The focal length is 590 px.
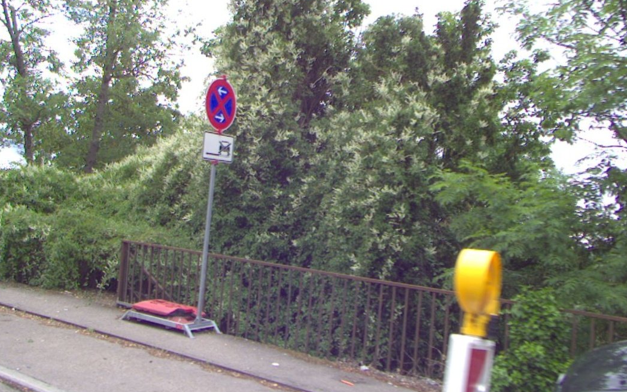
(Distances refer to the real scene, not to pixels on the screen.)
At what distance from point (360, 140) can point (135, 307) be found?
397 cm

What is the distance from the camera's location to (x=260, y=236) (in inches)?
391

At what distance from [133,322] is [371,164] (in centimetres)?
391

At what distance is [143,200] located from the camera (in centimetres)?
1141

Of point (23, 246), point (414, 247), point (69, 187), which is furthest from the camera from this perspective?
point (69, 187)

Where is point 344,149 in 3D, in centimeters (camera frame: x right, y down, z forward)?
(48, -68, 931)

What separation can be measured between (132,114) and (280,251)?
35.7ft

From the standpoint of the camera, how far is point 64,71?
19331mm

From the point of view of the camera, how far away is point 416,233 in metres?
8.42

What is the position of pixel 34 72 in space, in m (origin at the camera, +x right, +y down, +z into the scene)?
(-8.47, -3.62, 17.65)

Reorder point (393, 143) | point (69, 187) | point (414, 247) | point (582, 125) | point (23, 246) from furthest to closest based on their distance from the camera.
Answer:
point (69, 187) → point (23, 246) → point (393, 143) → point (414, 247) → point (582, 125)

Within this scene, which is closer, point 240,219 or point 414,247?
point 414,247

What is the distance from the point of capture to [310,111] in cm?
1177

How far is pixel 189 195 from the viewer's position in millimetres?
11216

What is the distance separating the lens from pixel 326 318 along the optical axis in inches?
343

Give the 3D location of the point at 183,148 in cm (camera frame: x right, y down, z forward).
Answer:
(-258, -90, 1170)

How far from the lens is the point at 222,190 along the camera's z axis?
973 cm

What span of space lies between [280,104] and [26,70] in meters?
11.0

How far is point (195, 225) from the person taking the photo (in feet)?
32.9

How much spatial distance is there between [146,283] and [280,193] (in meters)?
2.52

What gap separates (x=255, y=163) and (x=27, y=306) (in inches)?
159

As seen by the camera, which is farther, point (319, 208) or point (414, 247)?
point (319, 208)

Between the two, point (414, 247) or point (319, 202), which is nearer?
point (414, 247)
